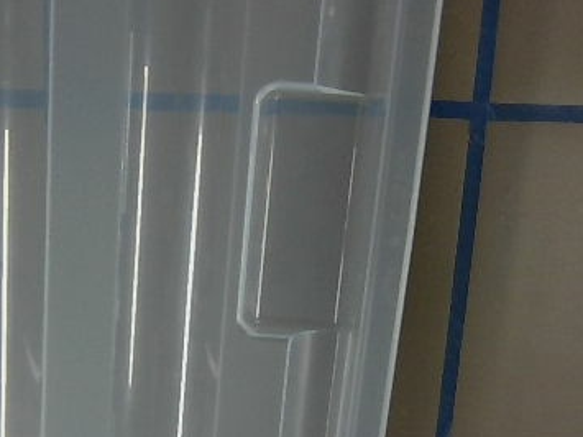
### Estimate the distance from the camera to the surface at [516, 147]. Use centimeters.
46.4

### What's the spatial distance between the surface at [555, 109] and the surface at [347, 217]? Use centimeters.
13.7

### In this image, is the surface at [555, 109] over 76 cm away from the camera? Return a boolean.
false

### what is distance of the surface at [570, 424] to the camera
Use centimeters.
50.7

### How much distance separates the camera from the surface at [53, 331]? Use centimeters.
44.3

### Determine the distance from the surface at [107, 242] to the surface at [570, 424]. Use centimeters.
31.9

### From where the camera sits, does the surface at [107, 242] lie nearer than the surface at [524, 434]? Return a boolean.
true

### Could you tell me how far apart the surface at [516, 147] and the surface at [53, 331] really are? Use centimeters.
29.4

